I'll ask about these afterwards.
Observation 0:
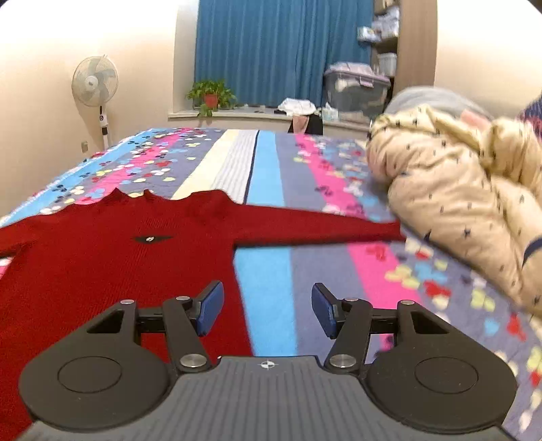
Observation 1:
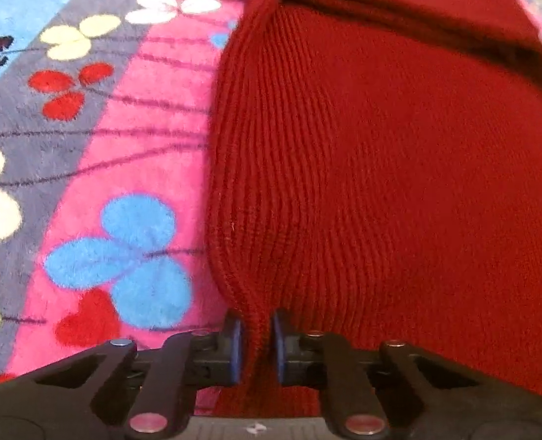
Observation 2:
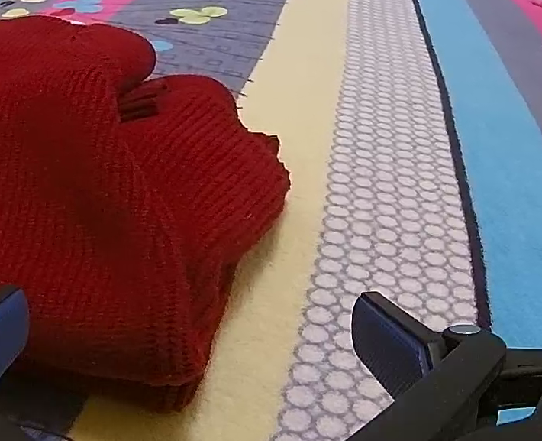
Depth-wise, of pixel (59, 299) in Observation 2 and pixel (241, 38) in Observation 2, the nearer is pixel (59, 299) in Observation 2.
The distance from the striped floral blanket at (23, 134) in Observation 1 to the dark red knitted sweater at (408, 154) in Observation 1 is 0.26 m.
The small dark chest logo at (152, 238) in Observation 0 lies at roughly 0.45 m from the camera.
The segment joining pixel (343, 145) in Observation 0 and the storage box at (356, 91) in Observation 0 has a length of 0.84 m.
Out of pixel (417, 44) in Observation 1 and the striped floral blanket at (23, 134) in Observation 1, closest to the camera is the striped floral blanket at (23, 134) in Observation 1.
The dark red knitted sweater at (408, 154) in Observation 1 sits 0.25 m from the camera.
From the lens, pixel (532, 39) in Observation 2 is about 0.80 m away.
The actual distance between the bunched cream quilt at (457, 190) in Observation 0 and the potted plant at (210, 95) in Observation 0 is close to 2.08 m.
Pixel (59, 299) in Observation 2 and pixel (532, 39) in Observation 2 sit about 0.82 m from each other.
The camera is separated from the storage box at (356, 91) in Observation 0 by 1.83 m.
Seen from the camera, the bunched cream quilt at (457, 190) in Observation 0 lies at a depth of 0.48 m.
